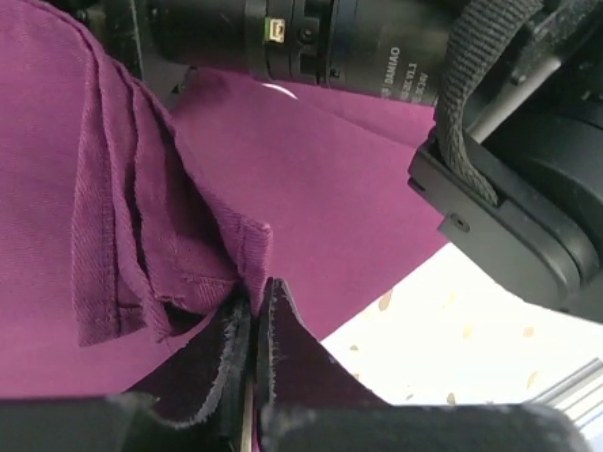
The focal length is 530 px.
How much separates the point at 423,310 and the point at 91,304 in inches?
13.17

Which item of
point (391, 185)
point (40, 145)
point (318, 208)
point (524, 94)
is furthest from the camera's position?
point (391, 185)

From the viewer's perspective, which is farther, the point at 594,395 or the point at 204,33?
the point at 594,395

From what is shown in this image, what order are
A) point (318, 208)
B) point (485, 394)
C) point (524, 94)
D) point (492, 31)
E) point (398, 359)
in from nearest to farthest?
point (492, 31)
point (524, 94)
point (318, 208)
point (398, 359)
point (485, 394)

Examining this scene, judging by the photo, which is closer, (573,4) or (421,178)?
(573,4)

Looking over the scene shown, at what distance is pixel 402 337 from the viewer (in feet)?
1.435

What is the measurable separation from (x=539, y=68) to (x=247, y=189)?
0.158m

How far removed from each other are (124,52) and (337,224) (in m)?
0.177

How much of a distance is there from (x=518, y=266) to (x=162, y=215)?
9.4 cm

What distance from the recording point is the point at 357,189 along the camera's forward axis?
311mm

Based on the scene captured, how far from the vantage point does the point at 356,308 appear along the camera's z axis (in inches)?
13.33

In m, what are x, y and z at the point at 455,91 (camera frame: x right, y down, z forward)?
(0.037, -0.032, 0.126)

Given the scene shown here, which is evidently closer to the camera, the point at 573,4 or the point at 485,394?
the point at 573,4

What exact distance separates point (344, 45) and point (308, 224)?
0.523ft

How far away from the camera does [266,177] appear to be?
0.899ft

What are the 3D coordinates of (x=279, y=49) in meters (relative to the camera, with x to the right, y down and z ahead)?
(-0.007, -0.053, 0.156)

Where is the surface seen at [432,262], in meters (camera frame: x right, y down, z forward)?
(0.104, 0.029, 0.426)

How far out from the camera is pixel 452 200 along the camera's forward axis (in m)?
0.142

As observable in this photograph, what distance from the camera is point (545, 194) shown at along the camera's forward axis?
0.427ft

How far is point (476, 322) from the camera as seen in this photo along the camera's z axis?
48.4cm

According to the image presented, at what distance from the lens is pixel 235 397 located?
72 millimetres

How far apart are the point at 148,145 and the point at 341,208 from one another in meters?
0.178

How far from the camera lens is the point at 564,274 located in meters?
0.127
